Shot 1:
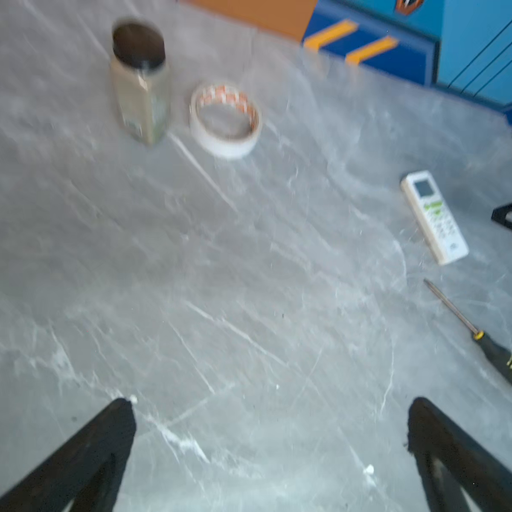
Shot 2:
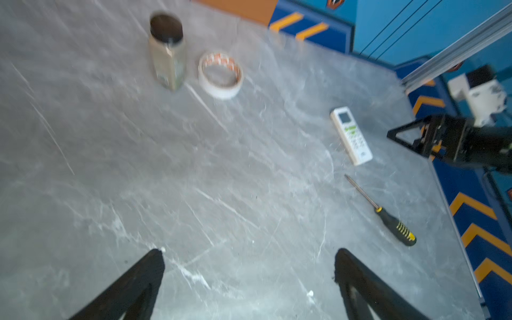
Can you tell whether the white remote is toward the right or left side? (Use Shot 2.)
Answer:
right
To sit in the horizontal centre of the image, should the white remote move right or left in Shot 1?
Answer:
left
